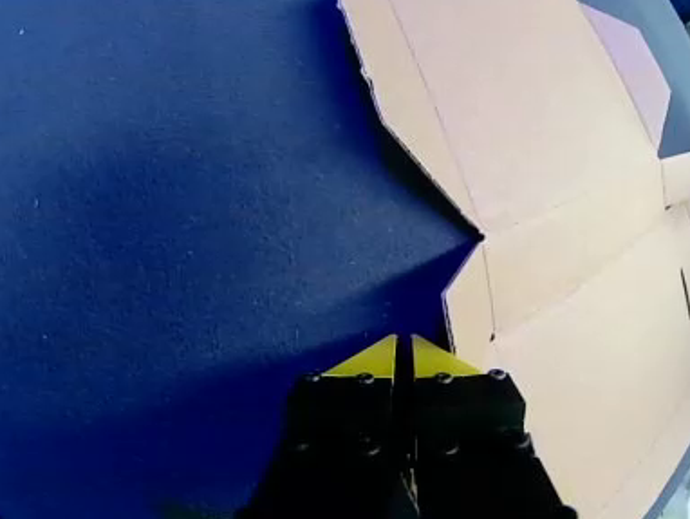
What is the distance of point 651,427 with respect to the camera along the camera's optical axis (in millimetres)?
164

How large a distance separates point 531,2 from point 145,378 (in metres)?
0.261

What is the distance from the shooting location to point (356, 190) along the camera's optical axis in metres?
0.120

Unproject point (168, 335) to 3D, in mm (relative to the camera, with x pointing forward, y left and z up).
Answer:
(97, 49, -22)

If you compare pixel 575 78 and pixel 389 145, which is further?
pixel 575 78

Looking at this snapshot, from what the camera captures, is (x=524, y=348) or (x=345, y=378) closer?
(x=345, y=378)

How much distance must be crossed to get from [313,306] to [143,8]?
0.118 m

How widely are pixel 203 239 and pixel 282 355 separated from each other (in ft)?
0.128

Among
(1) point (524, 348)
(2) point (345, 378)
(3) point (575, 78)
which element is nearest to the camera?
(2) point (345, 378)

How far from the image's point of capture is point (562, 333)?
143 millimetres

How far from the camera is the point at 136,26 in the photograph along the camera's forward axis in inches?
3.89

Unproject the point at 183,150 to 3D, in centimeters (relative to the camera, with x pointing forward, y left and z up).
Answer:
(10.3, 4.9, 3.0)

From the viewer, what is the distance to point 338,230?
0.117 m

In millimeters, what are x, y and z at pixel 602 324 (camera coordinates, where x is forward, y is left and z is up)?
(154, -122, -37)

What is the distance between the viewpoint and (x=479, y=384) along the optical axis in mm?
83

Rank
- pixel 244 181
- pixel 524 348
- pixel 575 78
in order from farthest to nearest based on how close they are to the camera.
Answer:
pixel 575 78 → pixel 524 348 → pixel 244 181

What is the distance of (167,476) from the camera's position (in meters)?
0.090

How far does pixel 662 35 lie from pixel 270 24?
1.567ft

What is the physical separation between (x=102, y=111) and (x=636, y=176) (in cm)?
27.3

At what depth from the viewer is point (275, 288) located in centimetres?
10.9

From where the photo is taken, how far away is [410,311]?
12.2 cm

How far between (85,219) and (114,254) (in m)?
0.014

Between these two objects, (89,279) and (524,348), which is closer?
(89,279)
